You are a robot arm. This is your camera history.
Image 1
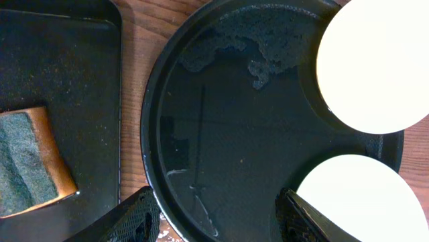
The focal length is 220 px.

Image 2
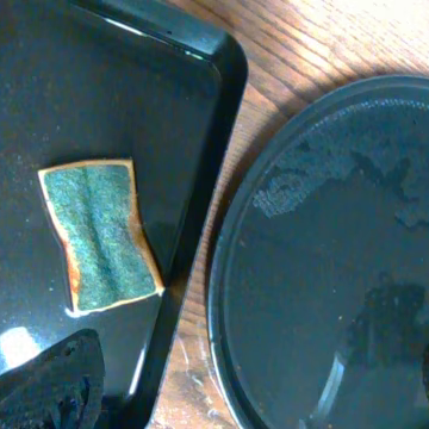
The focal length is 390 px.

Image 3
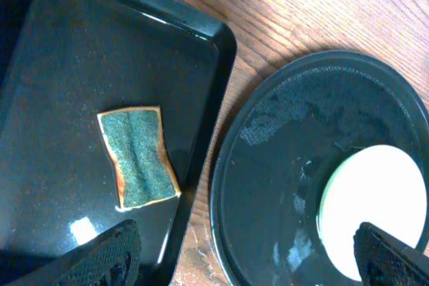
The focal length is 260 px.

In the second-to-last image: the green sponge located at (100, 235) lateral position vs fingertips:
100 mm left
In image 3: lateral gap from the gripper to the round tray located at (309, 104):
80 mm right
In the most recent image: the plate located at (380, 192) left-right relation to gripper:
Right
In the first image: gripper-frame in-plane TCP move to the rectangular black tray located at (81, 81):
143 mm left / 10 mm up
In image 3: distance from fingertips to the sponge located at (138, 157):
178 mm
